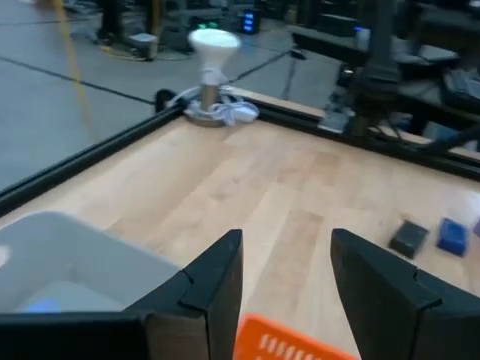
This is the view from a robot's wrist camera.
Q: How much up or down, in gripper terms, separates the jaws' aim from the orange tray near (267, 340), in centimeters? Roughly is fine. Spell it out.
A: down fourteen centimetres
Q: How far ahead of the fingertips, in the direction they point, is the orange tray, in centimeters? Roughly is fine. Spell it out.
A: ten centimetres
